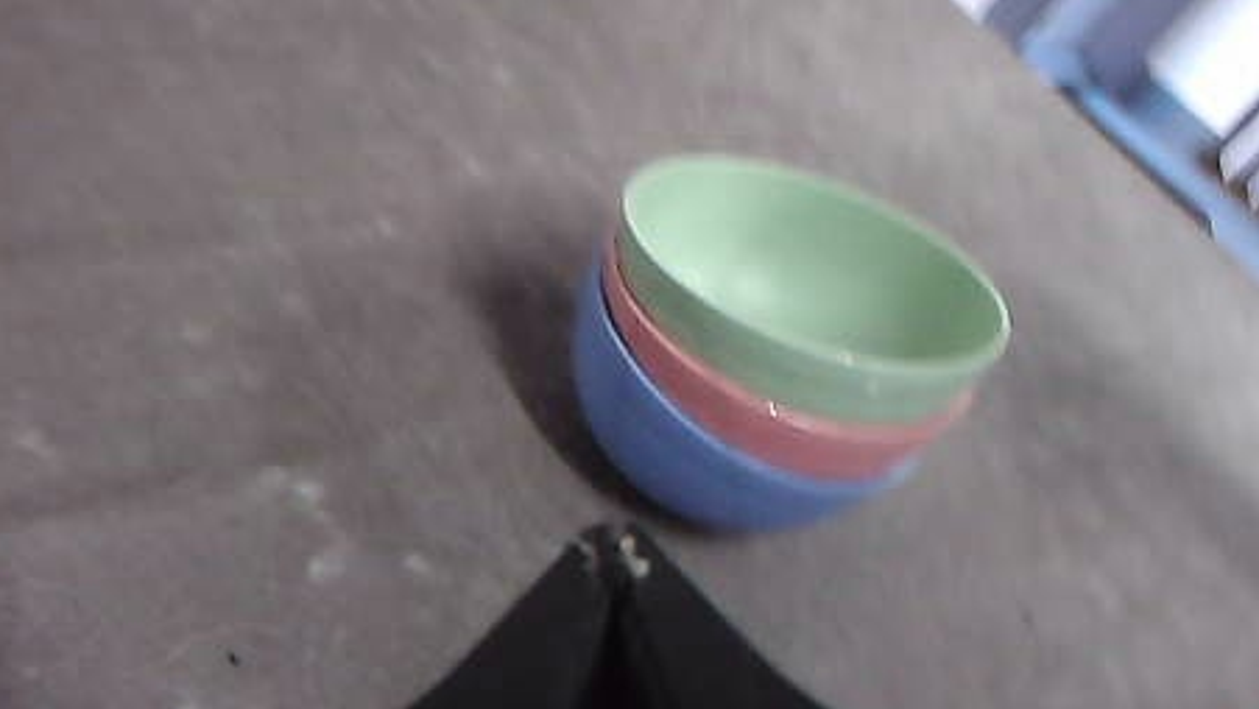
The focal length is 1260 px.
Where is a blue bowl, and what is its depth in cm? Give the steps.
Pixel: (693, 475)
Edges: (572, 352), (834, 512)
Apparent size = √((834 − 572)² + (512 − 352)²) = 307 px
Real size ≈ 11.2 cm
Distance = focal length × real size ÷ apparent size = 1260 × 11.2 ÷ 307 = 46.0 cm
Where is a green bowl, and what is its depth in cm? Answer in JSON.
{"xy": [830, 302], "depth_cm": 55.4}
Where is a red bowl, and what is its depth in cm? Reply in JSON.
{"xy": [819, 448], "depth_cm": 43.0}
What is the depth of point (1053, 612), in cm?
57.1
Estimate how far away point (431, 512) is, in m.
0.46
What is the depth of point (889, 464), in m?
0.45
